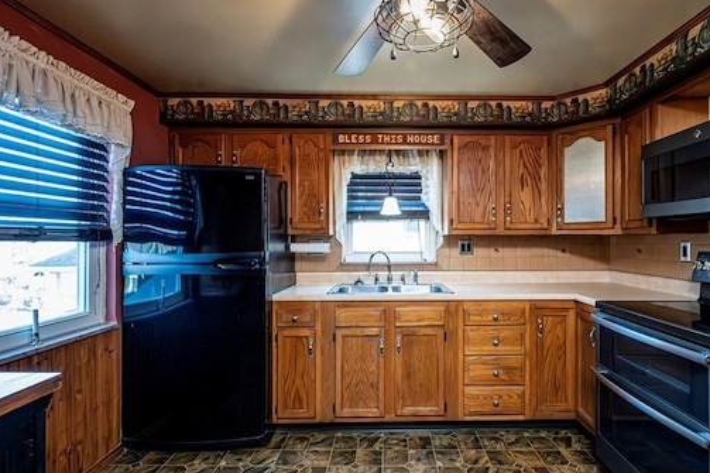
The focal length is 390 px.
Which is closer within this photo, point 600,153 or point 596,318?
point 596,318

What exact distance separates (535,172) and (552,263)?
0.76 meters

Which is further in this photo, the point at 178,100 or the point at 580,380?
the point at 178,100

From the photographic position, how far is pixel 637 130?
7.50 feet

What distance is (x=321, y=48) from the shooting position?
7.10 ft

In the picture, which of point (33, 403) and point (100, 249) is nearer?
point (33, 403)

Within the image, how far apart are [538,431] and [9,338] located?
2858mm

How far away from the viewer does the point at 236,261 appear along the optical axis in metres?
2.37

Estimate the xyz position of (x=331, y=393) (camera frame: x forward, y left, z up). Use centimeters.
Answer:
(254, 14, -101)

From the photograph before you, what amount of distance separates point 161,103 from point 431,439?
2.89m

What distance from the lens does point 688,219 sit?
205cm

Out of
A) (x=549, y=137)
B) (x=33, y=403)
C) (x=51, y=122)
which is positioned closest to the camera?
(x=33, y=403)

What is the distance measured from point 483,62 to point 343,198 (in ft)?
4.44

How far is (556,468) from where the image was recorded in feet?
6.68

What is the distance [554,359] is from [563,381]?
0.16m

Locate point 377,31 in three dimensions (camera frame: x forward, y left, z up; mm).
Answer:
(1574, -98, 813)

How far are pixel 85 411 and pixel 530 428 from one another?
8.48 feet

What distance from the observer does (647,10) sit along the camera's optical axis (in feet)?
5.57

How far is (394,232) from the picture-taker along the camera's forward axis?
3.17 meters

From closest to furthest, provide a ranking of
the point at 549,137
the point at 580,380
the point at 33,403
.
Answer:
the point at 33,403 < the point at 580,380 < the point at 549,137

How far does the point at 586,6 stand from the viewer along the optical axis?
5.51 ft

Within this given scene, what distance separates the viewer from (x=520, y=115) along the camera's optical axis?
2.74 m

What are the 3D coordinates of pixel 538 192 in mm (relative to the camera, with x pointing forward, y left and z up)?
(2794, -1366, 323)
